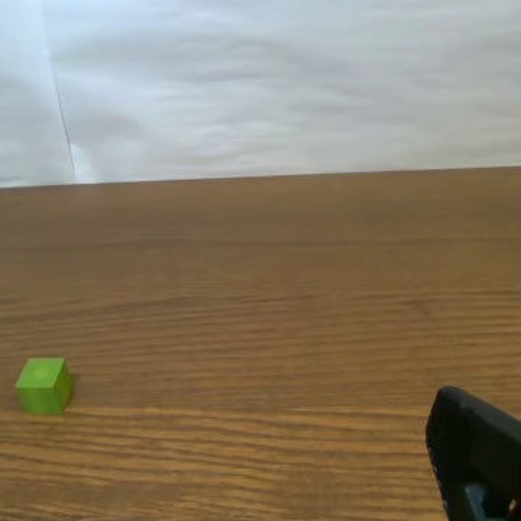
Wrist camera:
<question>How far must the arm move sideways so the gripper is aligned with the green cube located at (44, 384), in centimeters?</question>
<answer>left by 10.9</answer>
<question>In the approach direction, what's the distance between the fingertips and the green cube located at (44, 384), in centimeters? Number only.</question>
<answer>13.9</answer>
